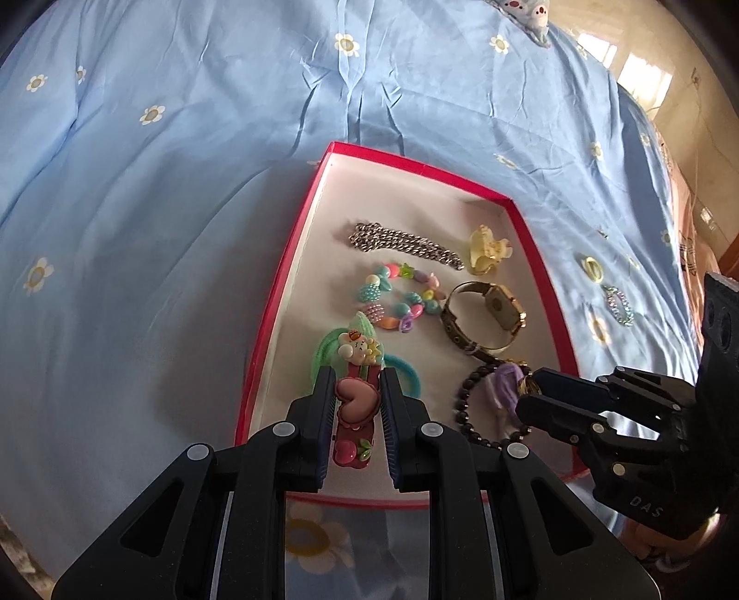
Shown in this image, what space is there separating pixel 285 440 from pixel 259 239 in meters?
0.144

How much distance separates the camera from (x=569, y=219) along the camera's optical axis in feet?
1.070

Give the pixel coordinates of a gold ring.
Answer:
(592, 269)

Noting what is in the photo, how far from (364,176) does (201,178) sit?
0.542 feet

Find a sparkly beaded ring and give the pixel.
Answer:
(618, 305)

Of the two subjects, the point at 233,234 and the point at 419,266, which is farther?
the point at 419,266

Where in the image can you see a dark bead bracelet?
[463, 405]

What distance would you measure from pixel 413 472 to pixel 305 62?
1.618ft

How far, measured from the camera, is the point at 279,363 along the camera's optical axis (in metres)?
0.147

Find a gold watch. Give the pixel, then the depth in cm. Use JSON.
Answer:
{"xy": [490, 319], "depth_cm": 19.9}

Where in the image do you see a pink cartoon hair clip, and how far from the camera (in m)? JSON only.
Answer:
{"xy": [354, 406], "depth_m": 0.107}

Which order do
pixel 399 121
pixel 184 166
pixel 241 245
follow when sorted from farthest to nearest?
pixel 399 121 > pixel 184 166 > pixel 241 245

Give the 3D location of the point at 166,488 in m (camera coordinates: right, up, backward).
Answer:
(-0.048, -0.047, -0.049)

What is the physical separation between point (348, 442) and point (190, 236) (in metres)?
0.178

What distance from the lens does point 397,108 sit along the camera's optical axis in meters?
0.377

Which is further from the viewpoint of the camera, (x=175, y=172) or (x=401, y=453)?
(x=175, y=172)

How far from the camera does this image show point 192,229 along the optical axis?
0.615 feet

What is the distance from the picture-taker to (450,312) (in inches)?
7.19

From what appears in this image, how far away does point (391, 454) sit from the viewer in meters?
0.077

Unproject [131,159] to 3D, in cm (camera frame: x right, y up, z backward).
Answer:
(-28.2, 18.0, -23.8)

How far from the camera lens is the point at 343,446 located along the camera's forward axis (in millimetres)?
100

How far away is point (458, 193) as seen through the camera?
0.914ft

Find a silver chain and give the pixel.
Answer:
(407, 245)
